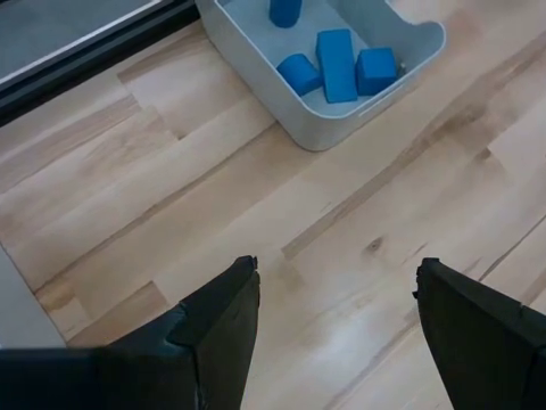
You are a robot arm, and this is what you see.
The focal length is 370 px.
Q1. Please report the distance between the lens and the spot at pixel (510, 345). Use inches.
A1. about 2.4 inches

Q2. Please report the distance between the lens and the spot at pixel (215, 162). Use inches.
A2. about 13.1 inches

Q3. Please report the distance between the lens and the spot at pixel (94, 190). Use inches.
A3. about 12.7 inches

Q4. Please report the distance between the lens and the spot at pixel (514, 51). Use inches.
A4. about 14.7 inches

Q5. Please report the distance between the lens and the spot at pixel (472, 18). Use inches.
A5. about 15.1 inches

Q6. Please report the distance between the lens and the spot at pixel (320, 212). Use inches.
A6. about 12.7 inches

